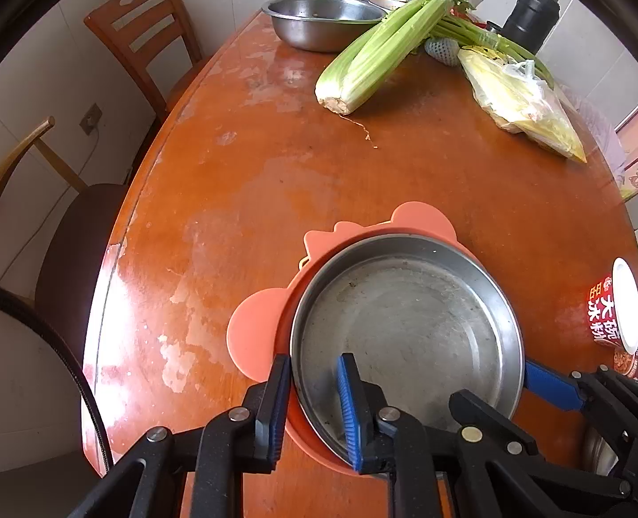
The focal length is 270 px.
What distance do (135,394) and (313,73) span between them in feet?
1.178

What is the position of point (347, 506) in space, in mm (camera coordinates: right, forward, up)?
(20, 125, -164)

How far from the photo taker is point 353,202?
0.669 ft

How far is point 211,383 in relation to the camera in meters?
0.151

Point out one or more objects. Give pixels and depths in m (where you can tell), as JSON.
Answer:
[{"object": "pink mat", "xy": [253, 336], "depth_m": 0.125}, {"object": "steel plate", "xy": [408, 323], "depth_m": 0.145}, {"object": "deeper steel bowl", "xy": [319, 21]}]

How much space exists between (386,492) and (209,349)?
0.157 m

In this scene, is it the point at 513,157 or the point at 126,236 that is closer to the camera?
the point at 126,236

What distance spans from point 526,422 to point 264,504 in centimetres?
21.9

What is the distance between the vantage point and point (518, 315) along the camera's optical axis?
181mm

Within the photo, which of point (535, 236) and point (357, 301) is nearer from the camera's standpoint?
point (357, 301)

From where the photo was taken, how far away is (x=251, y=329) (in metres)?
0.127

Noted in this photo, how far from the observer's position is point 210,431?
0.062m

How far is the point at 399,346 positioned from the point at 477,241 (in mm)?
126

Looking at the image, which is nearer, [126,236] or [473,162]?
[126,236]

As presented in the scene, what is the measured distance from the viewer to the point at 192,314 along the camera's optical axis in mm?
166

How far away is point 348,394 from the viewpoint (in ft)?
0.279

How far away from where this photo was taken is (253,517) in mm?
117

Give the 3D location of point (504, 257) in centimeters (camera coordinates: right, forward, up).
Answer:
(16.2, 19.9, 0.6)
